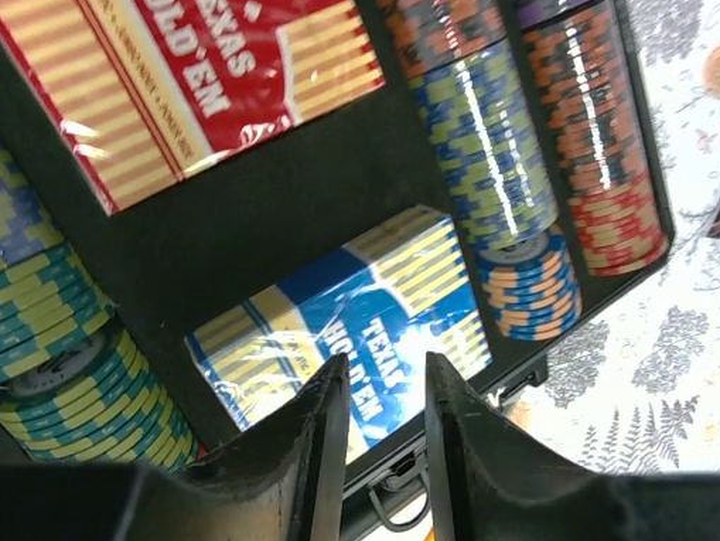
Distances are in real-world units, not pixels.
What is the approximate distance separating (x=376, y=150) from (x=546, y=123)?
74 millimetres

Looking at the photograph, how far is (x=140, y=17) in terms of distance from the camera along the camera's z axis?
14.8cm

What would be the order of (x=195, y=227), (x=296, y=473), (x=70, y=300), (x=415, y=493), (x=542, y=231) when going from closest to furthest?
(x=296, y=473) < (x=70, y=300) < (x=195, y=227) < (x=542, y=231) < (x=415, y=493)

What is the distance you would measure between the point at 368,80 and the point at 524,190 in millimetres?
65

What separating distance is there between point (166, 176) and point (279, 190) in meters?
0.035

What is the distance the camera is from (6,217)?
0.139 meters

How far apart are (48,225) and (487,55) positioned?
138 millimetres

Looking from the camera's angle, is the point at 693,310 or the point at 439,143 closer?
the point at 439,143

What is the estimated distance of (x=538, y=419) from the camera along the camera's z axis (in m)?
0.307

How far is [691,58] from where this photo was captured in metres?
0.313

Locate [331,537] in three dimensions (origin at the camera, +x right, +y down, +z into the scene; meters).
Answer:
(-0.005, 0.051, 0.104)

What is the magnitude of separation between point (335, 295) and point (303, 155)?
0.045m

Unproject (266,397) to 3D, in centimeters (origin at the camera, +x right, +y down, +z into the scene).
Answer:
(-2.9, 4.0, 17.5)

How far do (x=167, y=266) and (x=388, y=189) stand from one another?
0.075 meters

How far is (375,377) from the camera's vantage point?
186 millimetres

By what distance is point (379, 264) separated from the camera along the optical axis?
6.85 inches

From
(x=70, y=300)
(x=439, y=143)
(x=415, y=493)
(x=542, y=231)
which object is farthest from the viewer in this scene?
(x=415, y=493)

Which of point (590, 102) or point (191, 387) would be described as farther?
point (590, 102)

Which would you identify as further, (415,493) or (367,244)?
(415,493)

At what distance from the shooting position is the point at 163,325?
16.8 centimetres

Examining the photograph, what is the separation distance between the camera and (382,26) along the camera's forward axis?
18.2cm

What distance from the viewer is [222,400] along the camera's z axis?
171mm

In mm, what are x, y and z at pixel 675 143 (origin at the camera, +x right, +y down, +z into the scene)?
(186, -75, 318)
